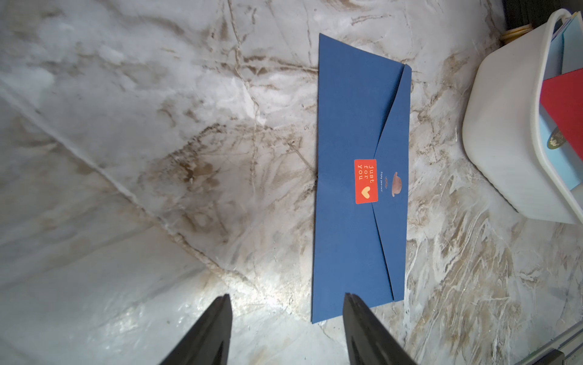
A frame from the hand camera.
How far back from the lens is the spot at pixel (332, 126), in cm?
It's 17 centimetres away.

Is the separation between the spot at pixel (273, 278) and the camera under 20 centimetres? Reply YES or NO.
YES

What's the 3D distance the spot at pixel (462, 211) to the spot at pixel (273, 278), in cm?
The distance is about 25 centimetres.

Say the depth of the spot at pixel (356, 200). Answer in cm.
18 centimetres, roughly.

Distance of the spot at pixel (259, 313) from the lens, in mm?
The depth is 147 millimetres.

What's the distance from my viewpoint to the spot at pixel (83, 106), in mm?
That's 108 millimetres.

